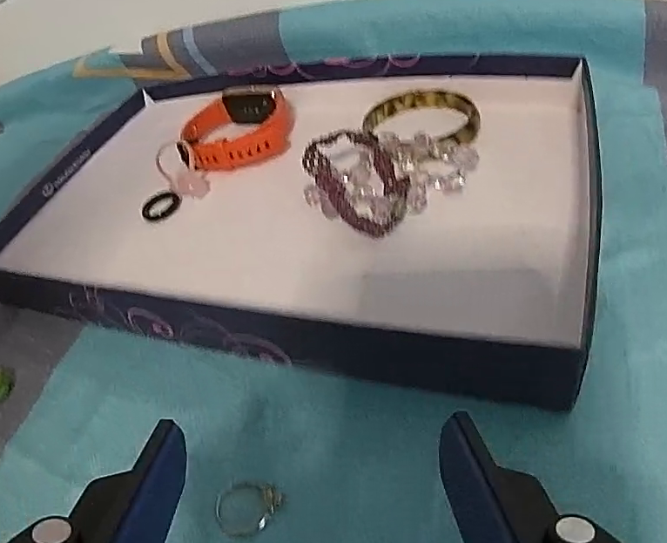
Depth to point (x=516, y=411), please. I need it in centimetres. Return JSON. -> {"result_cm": 15.1}
Length of the straight line joining point (x=181, y=380) and point (x=379, y=283)? I need it in centimetres. Return JSON. -> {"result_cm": 8.3}
Would point (x=512, y=416) be more than 30 centimetres from the camera in this shot? Return JSON. -> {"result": false}
By what amount is point (x=291, y=354) deeper than point (x=218, y=511)? I need it in centimetres. Return JSON. -> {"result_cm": 2.6}
i need the depth for point (x=181, y=380)
I need it in centimetres. Return JSON. -> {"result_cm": 19.2}
What distance is point (x=379, y=283) from the camera at? I need it in centimetres. Return JSON. -> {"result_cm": 20.2}
What depth would a depth sensor at the camera report for point (x=139, y=502)? I need it in centimetres. Return JSON. -> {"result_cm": 8.2}
